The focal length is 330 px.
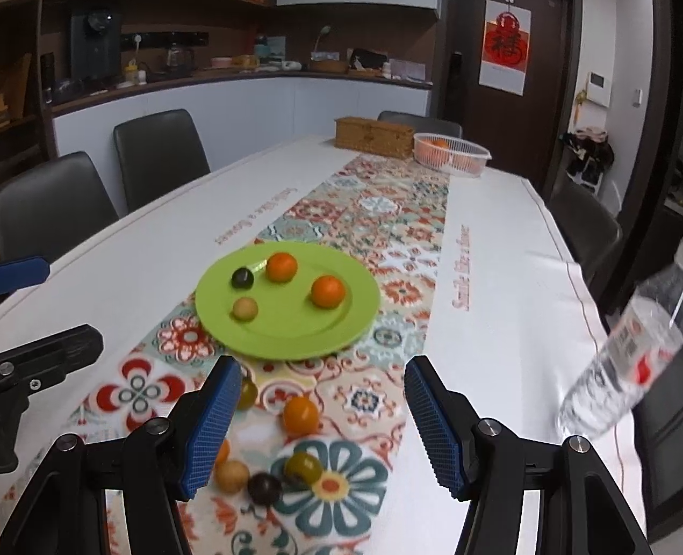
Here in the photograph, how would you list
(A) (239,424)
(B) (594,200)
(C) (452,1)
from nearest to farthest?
(A) (239,424), (B) (594,200), (C) (452,1)

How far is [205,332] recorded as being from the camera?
0.346 metres

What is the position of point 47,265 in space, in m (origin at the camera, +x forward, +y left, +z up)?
(0.139, 0.174, 0.006)

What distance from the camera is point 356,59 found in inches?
72.40

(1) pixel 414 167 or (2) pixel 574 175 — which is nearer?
(1) pixel 414 167

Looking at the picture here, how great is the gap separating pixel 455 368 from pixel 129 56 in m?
1.803

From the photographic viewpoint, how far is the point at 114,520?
158 millimetres

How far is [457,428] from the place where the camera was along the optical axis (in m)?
0.079

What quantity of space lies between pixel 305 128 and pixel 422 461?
2128 mm

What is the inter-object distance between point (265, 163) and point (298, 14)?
180.2 centimetres

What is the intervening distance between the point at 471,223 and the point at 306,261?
1.248ft

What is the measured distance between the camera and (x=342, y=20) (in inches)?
69.13

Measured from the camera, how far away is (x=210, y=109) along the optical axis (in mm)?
1293

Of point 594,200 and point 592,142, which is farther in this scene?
point 592,142

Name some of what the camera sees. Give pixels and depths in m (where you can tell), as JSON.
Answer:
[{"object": "tan fruit", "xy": [244, 309], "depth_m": 0.348}, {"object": "dark fruit", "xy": [242, 278], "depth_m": 0.393}, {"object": "white basket", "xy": [451, 153], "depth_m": 0.882}, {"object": "green plate", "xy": [351, 316], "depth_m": 0.371}, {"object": "water bottle", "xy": [630, 348]}, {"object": "wicker box", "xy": [375, 136], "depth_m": 1.004}]

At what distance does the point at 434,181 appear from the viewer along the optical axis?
0.856 m

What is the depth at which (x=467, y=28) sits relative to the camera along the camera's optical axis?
1694 millimetres

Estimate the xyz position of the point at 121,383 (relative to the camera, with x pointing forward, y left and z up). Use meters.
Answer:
(0.269, 0.220, -0.109)
